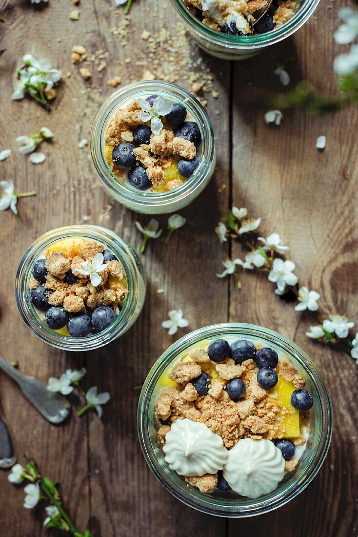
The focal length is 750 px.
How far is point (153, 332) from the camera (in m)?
0.494
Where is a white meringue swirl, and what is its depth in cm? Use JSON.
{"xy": [193, 449], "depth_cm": 41.9}
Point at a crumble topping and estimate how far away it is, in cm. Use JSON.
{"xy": [226, 408], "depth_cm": 43.3}
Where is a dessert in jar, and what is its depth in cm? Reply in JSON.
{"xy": [234, 419], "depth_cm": 42.8}
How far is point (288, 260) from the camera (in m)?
0.492
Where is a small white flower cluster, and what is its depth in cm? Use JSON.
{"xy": [265, 258], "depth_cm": 48.5}
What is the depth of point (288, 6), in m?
0.446
